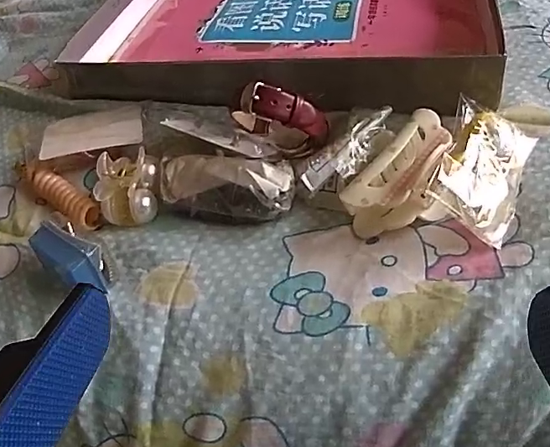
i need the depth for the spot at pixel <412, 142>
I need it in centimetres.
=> 25.7 cm
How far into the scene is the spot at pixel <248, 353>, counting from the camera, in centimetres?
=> 23.0 cm
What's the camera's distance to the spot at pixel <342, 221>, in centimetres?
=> 27.1 cm
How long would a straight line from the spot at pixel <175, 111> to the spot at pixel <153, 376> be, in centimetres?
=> 17.0 cm
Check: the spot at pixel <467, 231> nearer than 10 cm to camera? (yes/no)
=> no
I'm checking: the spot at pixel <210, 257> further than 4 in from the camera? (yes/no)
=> yes
